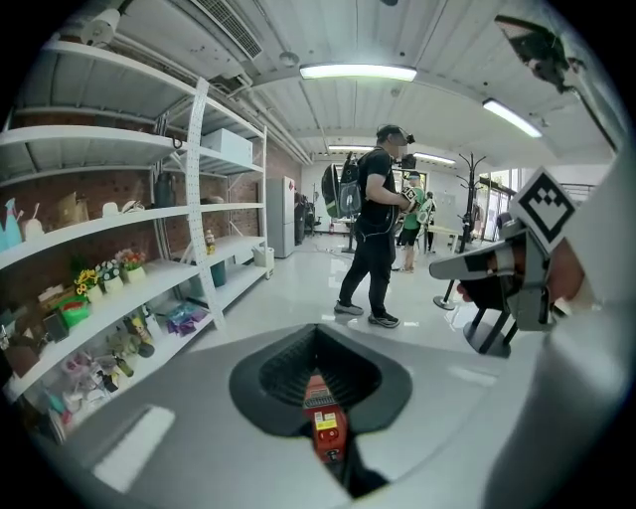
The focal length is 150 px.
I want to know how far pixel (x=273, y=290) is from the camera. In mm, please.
Its depth is about 1705 mm.
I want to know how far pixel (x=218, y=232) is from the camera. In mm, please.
Its depth is about 1713 mm.
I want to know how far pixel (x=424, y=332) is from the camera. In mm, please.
Its depth is about 1080 mm.
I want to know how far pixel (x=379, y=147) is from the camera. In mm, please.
Its depth is about 833 mm.
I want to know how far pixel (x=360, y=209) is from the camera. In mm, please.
Its depth is about 934 mm.
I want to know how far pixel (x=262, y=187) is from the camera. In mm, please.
Its depth is about 1566 mm.
